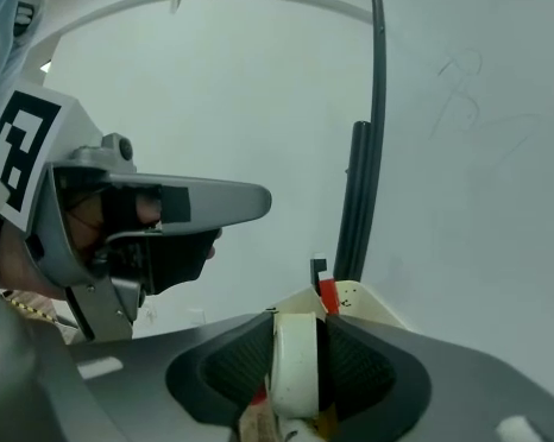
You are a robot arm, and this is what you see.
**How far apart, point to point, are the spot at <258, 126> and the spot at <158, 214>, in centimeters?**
About 71.7 cm

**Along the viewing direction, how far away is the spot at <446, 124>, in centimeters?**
About 7.6 cm

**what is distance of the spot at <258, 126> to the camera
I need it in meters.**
About 0.701 m

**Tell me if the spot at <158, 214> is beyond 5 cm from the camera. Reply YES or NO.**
YES

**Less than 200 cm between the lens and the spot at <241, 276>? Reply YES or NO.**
YES

